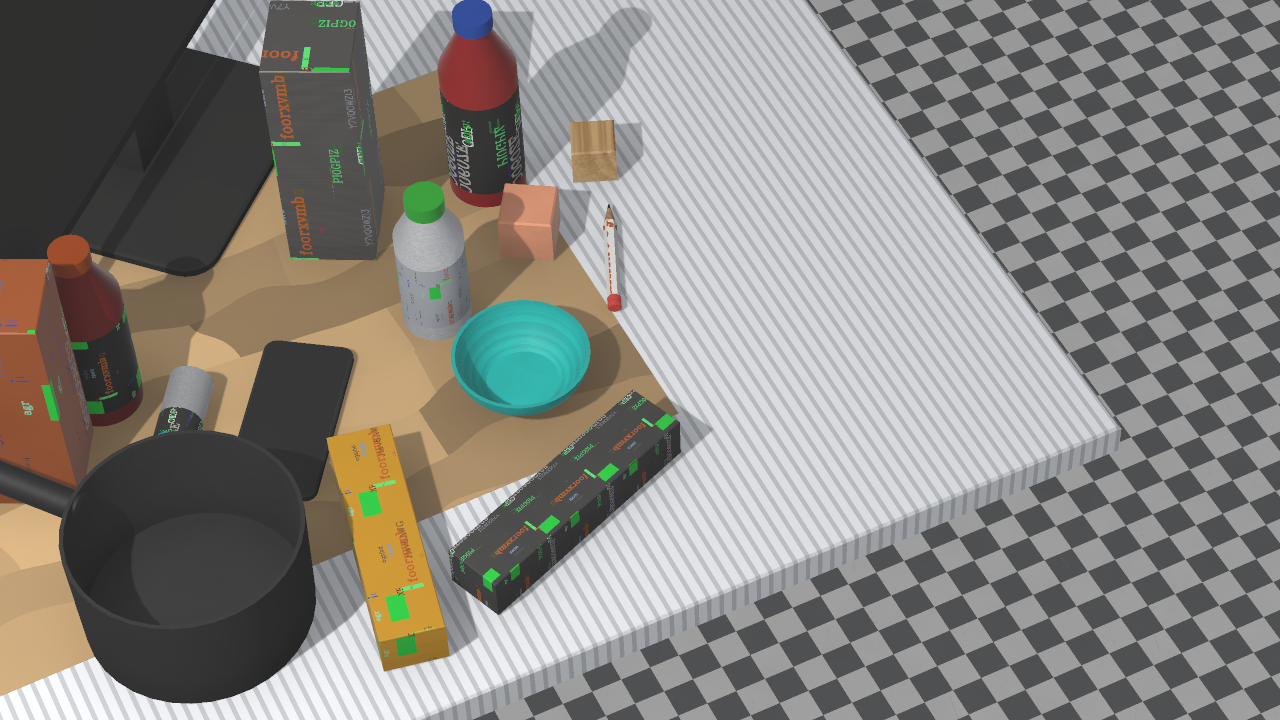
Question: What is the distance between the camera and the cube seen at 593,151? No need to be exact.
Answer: 2.6 meters

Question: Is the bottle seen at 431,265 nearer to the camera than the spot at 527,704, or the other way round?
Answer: the bottle seen at 431,265

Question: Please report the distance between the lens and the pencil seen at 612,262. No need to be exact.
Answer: 2.5 meters

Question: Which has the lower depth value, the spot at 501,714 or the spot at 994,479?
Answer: the spot at 994,479

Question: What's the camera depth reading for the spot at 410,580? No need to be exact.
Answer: 2.3 meters

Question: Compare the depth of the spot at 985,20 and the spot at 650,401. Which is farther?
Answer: the spot at 985,20

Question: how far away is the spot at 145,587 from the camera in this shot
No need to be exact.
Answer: 2.4 meters

